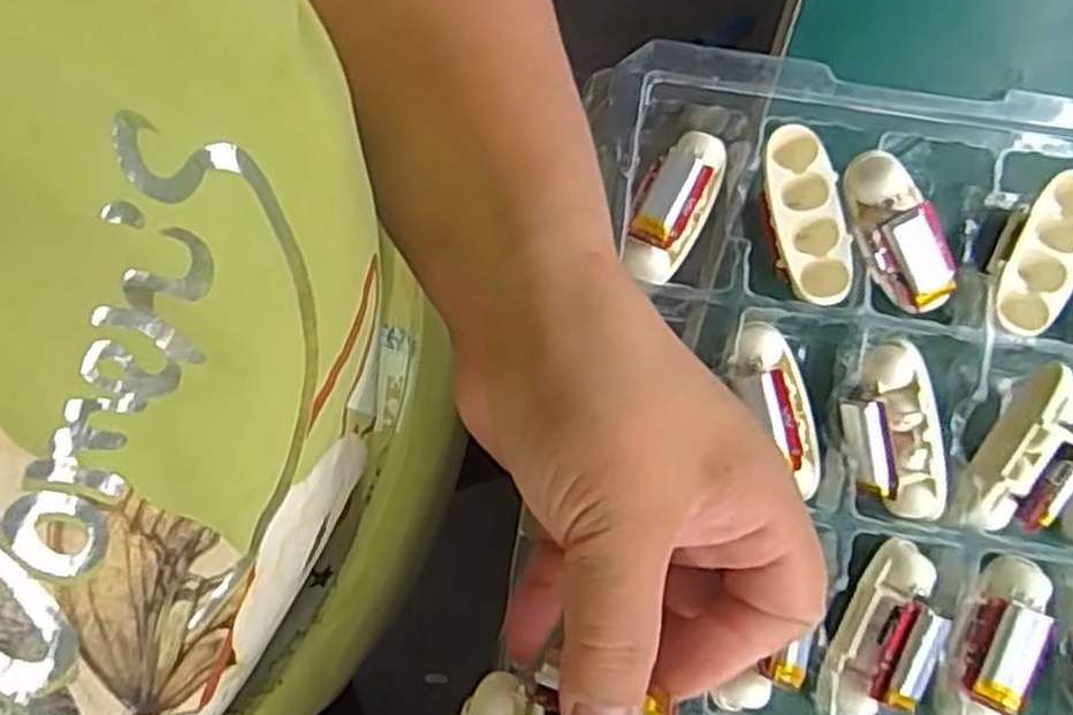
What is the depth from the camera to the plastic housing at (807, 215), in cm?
31.9
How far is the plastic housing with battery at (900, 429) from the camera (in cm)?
30.5
